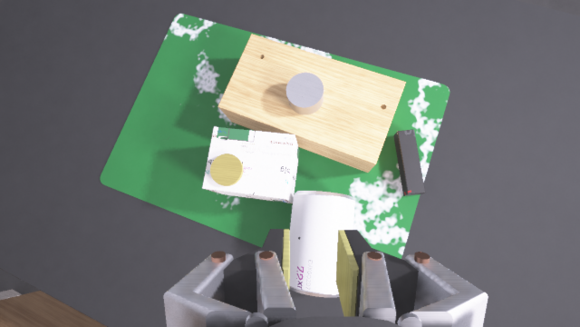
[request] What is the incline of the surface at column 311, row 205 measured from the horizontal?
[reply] 21 degrees.
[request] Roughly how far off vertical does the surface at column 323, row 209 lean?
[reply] 88 degrees.
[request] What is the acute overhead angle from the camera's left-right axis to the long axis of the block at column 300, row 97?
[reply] 22 degrees.
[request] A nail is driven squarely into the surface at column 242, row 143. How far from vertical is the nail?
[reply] 0 degrees.
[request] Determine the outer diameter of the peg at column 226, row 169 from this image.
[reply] 1.5 inches.
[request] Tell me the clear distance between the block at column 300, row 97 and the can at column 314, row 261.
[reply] 1.7 inches.
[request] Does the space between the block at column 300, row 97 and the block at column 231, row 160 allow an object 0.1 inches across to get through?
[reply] Yes.
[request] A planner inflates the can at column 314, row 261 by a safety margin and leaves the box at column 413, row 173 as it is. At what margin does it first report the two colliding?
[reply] 2.7 inches.
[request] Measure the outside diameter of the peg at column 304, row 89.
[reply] 1.7 inches.
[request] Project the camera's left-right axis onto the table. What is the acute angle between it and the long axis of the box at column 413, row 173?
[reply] 85 degrees.
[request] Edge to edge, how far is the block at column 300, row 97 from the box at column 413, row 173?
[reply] 0.6 inches.
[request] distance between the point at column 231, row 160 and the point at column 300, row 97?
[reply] 4.2 inches.
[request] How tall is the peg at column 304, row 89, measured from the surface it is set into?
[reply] 0.9 inches.
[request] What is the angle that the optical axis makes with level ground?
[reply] 77 degrees.
